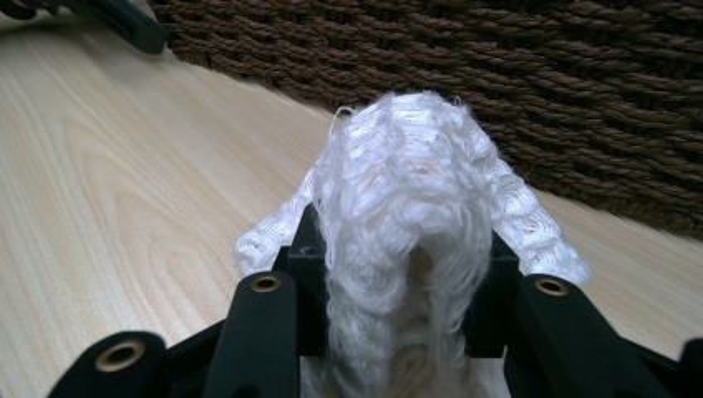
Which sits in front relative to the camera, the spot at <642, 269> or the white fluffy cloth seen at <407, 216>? the white fluffy cloth seen at <407, 216>
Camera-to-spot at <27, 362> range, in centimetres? 13.4 cm
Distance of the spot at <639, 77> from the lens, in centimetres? 11.9 cm
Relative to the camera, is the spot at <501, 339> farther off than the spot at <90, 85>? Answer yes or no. no
